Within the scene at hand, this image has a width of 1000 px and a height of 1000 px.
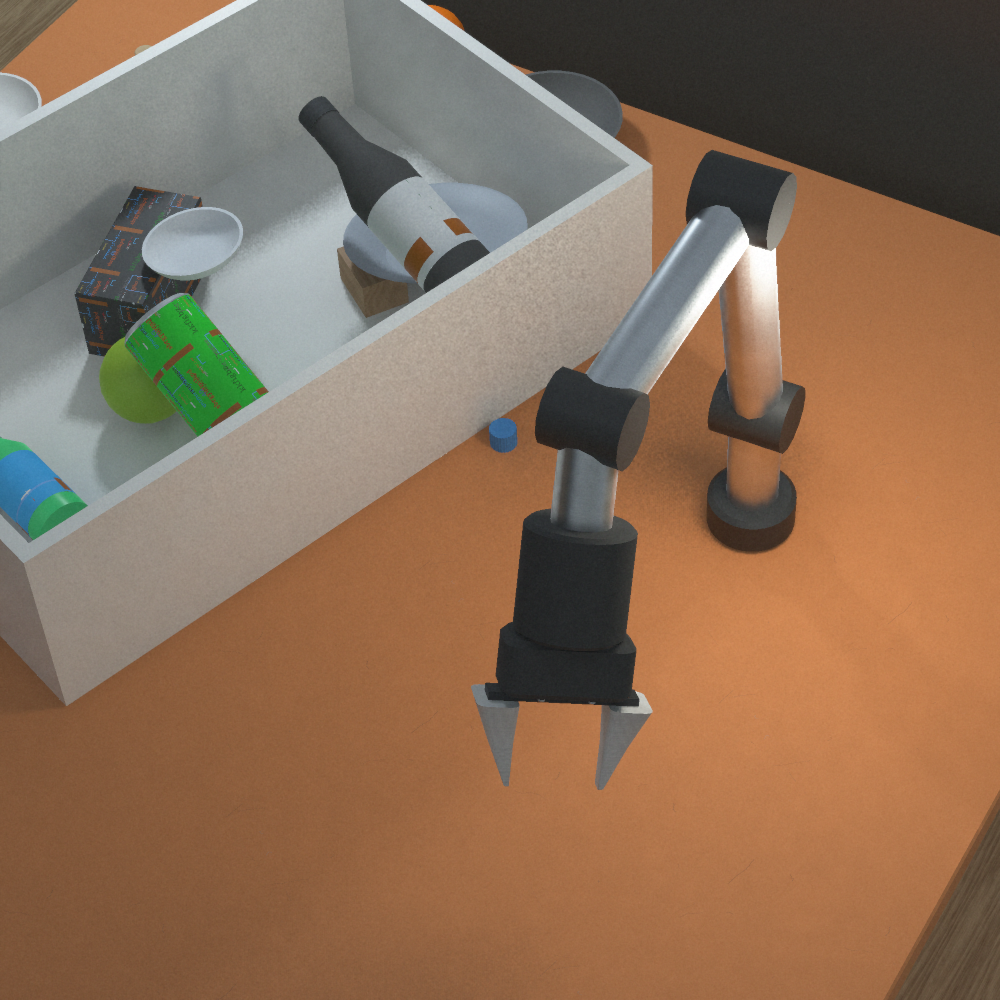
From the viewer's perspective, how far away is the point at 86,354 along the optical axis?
208.5cm

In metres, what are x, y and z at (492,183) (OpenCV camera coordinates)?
(-0.007, -0.277, 2.156)

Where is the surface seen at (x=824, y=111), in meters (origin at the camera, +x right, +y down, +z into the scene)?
(0.306, -0.367, 2.327)

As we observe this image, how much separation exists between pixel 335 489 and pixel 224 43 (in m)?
0.45

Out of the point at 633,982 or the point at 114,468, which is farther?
the point at 114,468

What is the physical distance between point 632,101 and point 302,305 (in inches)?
20.13

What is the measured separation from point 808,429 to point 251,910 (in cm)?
61.1

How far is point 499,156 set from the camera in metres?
2.12

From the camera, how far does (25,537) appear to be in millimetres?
1955

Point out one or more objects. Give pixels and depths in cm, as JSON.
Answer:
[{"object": "bowl", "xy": [193, 243], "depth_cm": 206.0}, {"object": "can", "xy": [192, 363], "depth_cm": 191.9}]

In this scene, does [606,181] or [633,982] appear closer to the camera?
[633,982]

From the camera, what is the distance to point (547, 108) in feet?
6.61

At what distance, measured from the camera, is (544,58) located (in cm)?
248.0

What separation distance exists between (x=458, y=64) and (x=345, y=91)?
0.663 feet

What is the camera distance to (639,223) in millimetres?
1996

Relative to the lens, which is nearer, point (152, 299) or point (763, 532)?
point (763, 532)

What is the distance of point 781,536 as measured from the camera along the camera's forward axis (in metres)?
1.91

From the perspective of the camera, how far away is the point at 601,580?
1.58 m
